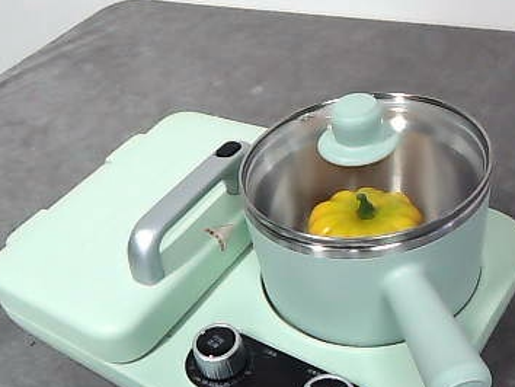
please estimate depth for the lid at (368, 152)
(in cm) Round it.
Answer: Maybe 39 centimeters.
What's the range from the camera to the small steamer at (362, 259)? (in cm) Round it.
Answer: About 37 centimeters.
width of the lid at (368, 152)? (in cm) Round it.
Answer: Somewhere near 10 centimeters.
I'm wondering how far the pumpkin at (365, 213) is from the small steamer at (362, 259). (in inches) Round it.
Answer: About 2 inches.
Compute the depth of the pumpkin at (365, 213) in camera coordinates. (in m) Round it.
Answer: Roughly 0.42 meters.
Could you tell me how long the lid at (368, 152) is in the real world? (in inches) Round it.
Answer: I'd put the lid at (368, 152) at 6 inches.
